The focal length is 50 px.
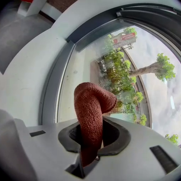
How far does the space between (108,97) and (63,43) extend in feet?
2.382

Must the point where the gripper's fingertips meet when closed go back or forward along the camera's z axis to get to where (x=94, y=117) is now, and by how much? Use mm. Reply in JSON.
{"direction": "back", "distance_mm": 38}

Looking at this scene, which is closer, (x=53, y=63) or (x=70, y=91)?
(x=53, y=63)

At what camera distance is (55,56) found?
377 millimetres

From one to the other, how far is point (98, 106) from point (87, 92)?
0.085ft

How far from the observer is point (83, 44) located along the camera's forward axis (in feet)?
1.799

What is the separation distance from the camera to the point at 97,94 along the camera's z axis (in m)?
0.079

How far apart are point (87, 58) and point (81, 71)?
369 mm

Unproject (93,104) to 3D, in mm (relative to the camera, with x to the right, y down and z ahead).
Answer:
(4, 20, 75)

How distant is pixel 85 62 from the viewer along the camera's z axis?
795 mm

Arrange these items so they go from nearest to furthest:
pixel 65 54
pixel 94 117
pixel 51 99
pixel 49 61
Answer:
pixel 94 117 < pixel 51 99 < pixel 49 61 < pixel 65 54

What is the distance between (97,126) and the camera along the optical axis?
0.068 m

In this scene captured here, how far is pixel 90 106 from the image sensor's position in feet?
0.239

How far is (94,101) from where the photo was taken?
0.251ft

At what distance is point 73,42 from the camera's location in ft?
1.636

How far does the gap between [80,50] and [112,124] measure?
852 mm

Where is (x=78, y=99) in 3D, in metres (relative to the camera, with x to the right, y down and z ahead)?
(-0.018, 0.013, 0.076)

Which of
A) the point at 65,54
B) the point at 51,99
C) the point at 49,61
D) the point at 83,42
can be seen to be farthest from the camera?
the point at 83,42

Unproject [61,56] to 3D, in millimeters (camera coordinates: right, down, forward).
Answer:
(-245, -267, 368)

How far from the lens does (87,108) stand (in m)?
0.072

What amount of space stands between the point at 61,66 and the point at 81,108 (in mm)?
408

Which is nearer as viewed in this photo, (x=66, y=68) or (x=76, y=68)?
(x=66, y=68)

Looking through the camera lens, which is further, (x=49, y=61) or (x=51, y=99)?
(x=49, y=61)

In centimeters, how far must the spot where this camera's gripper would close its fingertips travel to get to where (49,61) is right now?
47.7

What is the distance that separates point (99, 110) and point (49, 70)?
0.442m

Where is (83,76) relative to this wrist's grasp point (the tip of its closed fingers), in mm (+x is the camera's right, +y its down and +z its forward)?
(-96, -228, 580)
